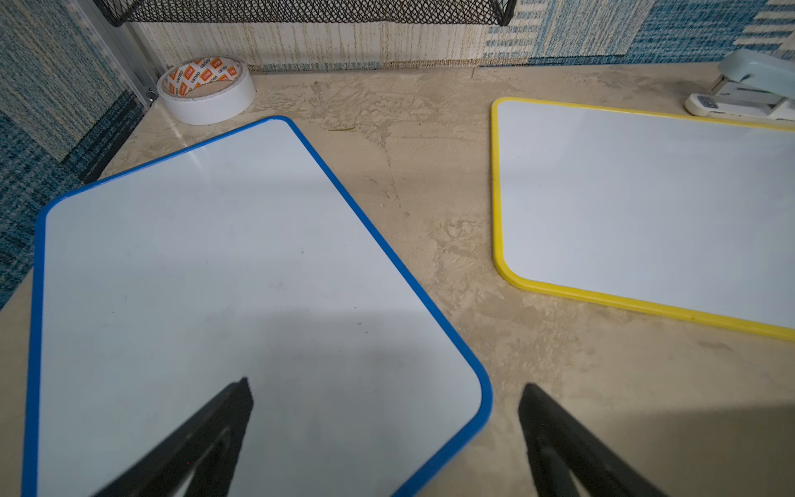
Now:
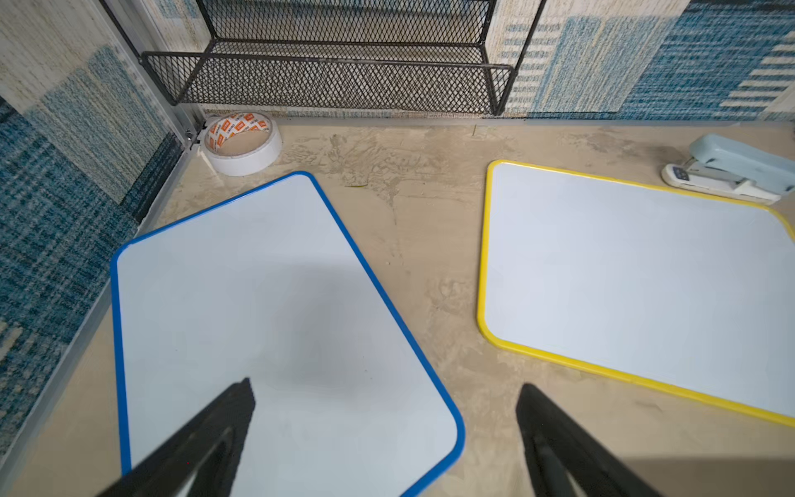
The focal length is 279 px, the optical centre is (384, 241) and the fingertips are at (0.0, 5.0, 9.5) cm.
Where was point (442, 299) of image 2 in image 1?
[450, 240]
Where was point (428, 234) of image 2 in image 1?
[429, 173]
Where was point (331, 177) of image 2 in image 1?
[313, 122]
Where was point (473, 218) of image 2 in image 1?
[479, 156]
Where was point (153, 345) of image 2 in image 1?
[83, 309]
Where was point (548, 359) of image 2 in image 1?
[585, 299]
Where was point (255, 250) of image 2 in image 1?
[220, 196]
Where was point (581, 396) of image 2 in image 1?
[632, 341]
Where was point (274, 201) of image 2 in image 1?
[245, 145]
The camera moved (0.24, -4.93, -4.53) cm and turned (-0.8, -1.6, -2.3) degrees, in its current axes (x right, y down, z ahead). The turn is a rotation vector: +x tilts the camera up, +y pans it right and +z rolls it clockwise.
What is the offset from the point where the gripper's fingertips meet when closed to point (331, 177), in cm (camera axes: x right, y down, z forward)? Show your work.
Same point in image 1: (313, 122)
Lens distortion: small
Corrected for the turn = (313, 122) rotated by (0.8, 1.6, 2.3) degrees = (326, 116)
Disparity in y = 116 - 177 = -61 px
Pixels from centre = 116 - 241 = -125 px
Depth = (focal length * move down - pixels from centre * move ahead) / disparity = (279 * (-4.93) - (-125) * (-4.53)) / (-61) = (-1375.47 - 566.25) / (-61) = -1941.72 / (-61) = 31.8 cm
Right of the camera ≈ -6.1 cm
Down from the camera ≈ -6.8 cm
From the fingertips = (right, down, depth) - fingertips = (-6.1, -6.8, 31.8) - (0.0, 5.0, 9.5) = (-6.1, -11.8, 22.3) cm
If I closed now, would that point be between the fingertips? no
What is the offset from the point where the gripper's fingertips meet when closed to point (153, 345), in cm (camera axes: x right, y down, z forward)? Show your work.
Same point in image 1: (83, 309)
Lens distortion: small
Corrected for the turn = (83, 309) rotated by (0.8, 1.6, 2.3) degrees = (98, 291)
Disparity in x = 98 - 153 = -55 px
Pixels from centre = 98 - 384 = -286 px
Depth = (focal length * move right - pixels from centre * move ahead) / disparity = (279 * 0.24 - (-286) * (-4.53)) / (-55) = (66.96 - 1295.58) / (-55) = -1228.62 / (-55) = 22.3 cm
Right of the camera ≈ -18.5 cm
Down from the camera ≈ 7.9 cm
From the fingertips = (right, down, depth) - fingertips = (-18.5, 7.9, 22.3) - (0.0, 5.0, 9.5) = (-18.5, 2.9, 12.8) cm
If I closed now, would that point be between the fingertips? no
